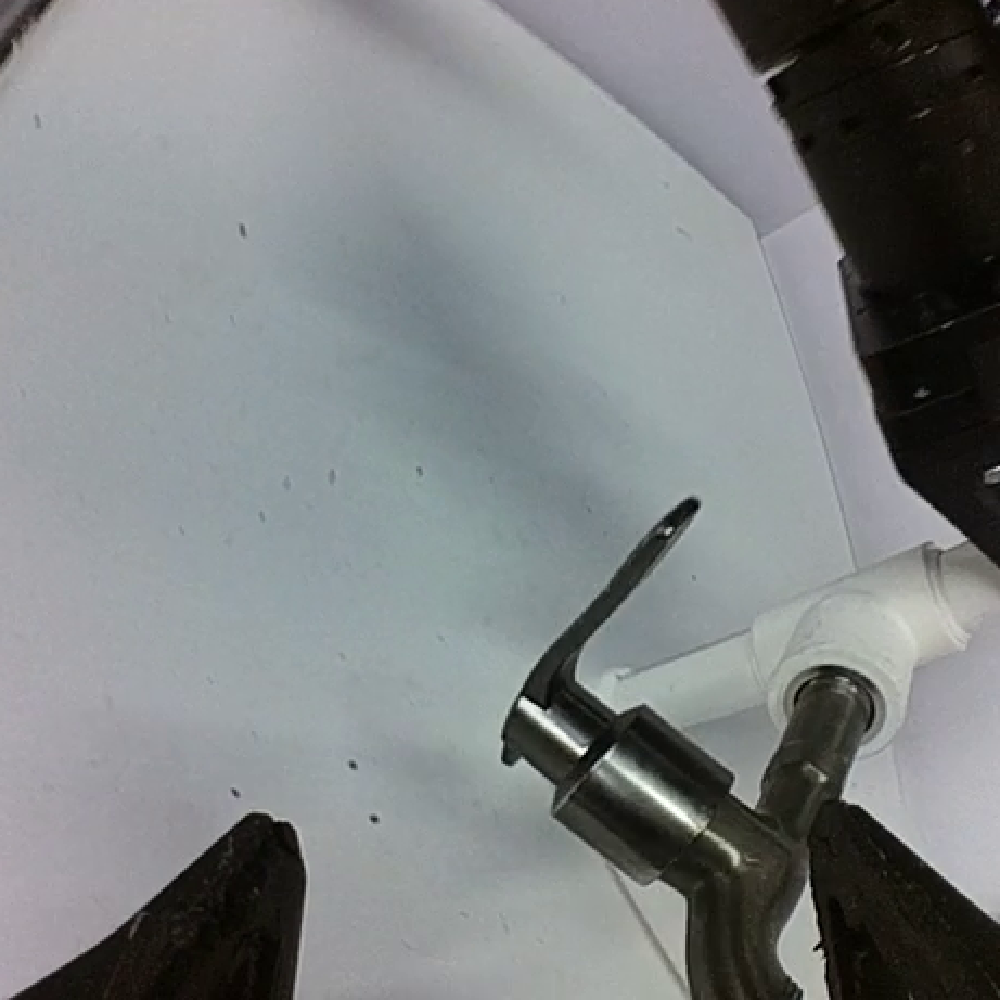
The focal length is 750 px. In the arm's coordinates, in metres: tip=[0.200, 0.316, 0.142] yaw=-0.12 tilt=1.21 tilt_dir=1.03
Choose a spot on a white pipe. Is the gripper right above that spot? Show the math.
White pipe: at (916, 608)
Going straight down, the gripper lands at: (181, 848)
Error right in the picture ≈ 0.120 m
Error up in the picture ≈ 0.063 m
Picture right, in the arm's axes = (cos(yaw), sin(yaw)) = (cos(-0.12), sin(-0.12)) = (0.993, -0.120)
Picture up, in the arm's axes = (-sin(yaw), cos(yaw)) = (0.120, 0.993)
Move = error right × picture right + error up × picture up = 0.120 × (0.993, -0.120) + 0.063 × (0.120, 0.993) = (0.127, 0.048) m
New position = tip + move = (0.200, 0.316) + (0.127, 0.048) = (0.327, 0.364) m
Length of the move = √(0.127² + 0.048²) = 0.136 m
Lined up (within 0.02 m)? 0.136 ≥ 0.02, so no
